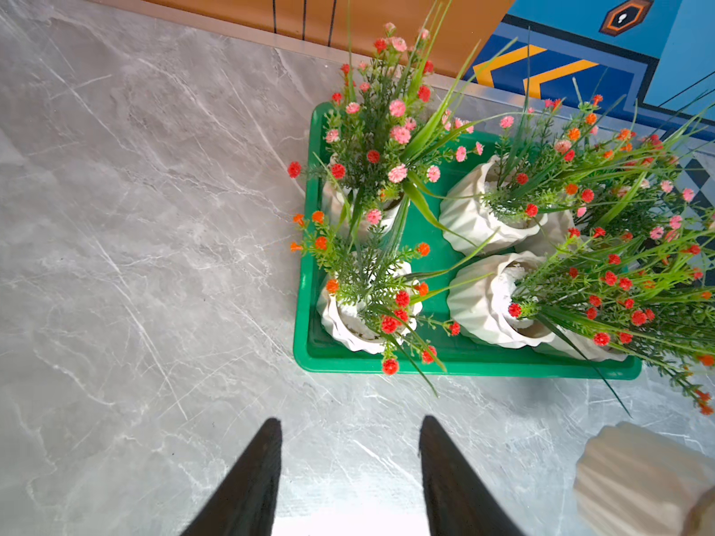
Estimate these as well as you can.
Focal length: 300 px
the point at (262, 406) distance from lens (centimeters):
30.0
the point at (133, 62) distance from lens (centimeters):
33.3
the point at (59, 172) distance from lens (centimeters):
29.8
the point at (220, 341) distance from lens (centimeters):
30.3
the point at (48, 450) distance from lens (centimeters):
25.9
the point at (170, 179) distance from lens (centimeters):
31.9
